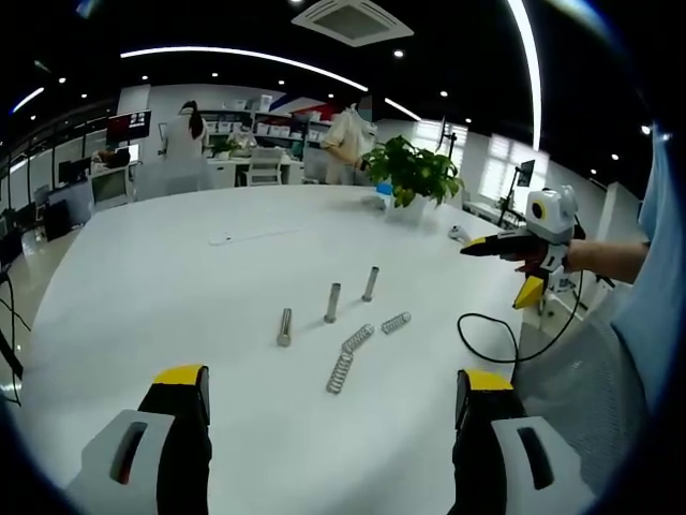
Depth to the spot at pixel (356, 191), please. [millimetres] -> 1330
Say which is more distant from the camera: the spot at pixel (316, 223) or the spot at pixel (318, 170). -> spot at pixel (318, 170)
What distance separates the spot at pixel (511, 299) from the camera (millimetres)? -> 443
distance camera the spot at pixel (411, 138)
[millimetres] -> 5281
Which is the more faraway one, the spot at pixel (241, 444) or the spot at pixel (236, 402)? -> spot at pixel (236, 402)
